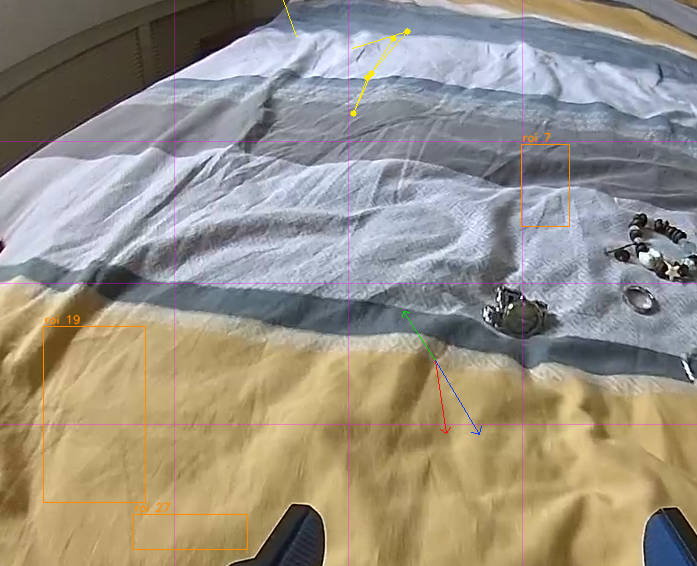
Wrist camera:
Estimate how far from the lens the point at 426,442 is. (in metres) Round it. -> 0.22
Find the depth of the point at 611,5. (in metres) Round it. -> 1.16
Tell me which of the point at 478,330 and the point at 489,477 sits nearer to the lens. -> point at 489,477
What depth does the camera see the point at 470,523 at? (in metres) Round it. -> 0.18
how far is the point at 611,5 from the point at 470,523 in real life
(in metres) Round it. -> 1.47
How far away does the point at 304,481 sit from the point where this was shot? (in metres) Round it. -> 0.21
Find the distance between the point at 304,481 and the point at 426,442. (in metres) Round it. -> 0.06
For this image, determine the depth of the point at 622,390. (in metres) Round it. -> 0.23
